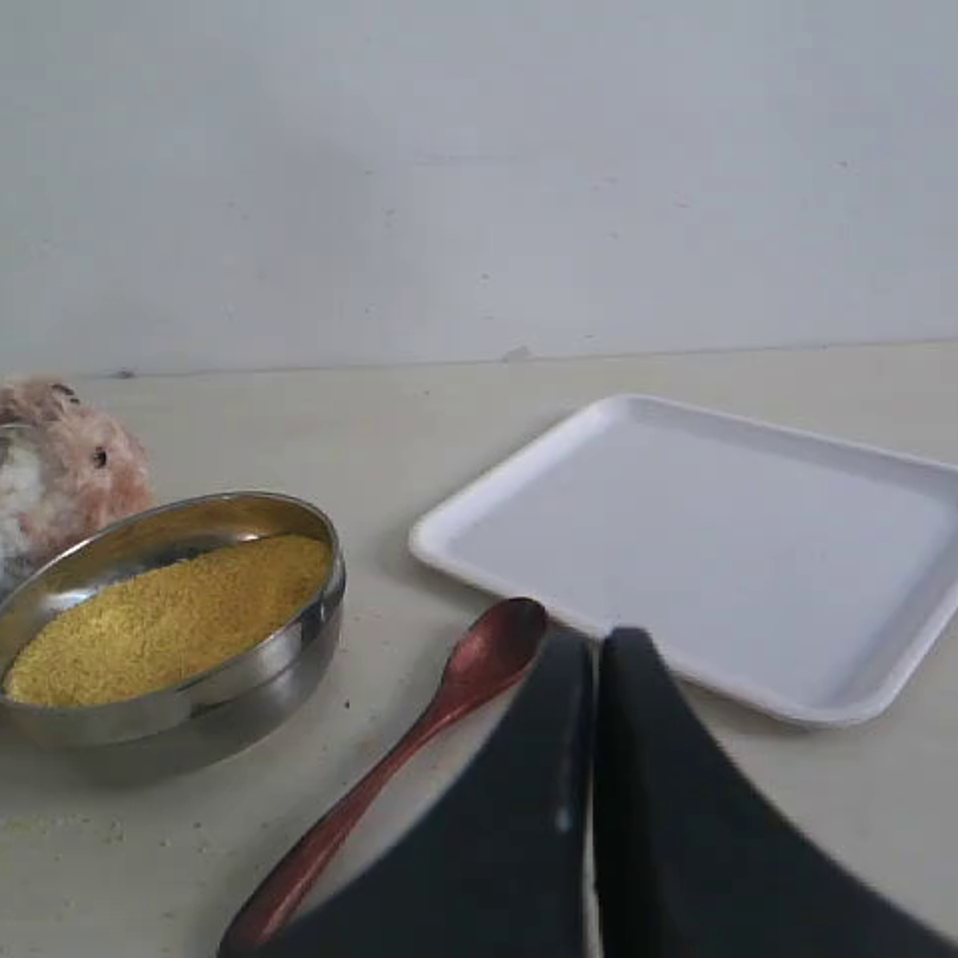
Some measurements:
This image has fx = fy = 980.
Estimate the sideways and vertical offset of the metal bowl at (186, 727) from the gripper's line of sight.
left: 15 cm, down: 15 cm

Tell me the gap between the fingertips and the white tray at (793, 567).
35 cm

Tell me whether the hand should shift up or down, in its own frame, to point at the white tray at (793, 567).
down

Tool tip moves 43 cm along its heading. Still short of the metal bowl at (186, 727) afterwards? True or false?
false

